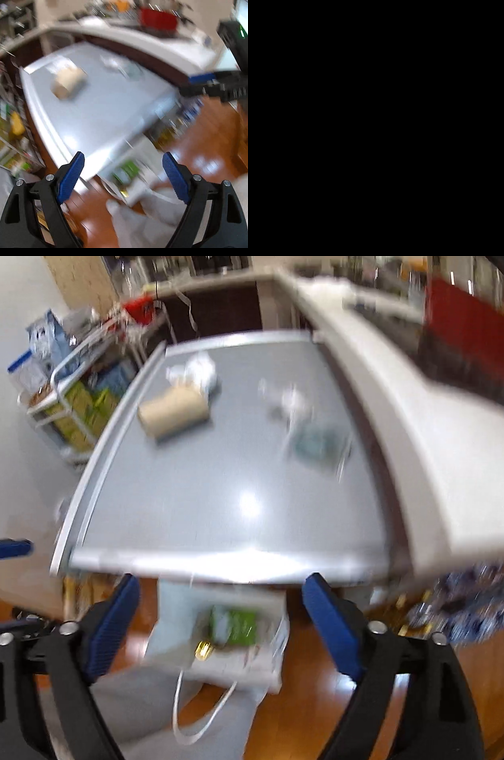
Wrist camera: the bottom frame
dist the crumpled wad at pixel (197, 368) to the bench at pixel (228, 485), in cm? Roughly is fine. About 23 centimetres.
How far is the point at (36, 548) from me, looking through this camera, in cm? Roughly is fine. About 57 centimetres.
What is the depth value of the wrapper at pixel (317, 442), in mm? About 266 millimetres.
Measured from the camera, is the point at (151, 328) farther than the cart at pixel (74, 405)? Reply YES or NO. YES.
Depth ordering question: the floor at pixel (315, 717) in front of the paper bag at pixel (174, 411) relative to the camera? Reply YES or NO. NO.
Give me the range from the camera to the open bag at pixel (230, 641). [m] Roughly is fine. About 0.54 metres.
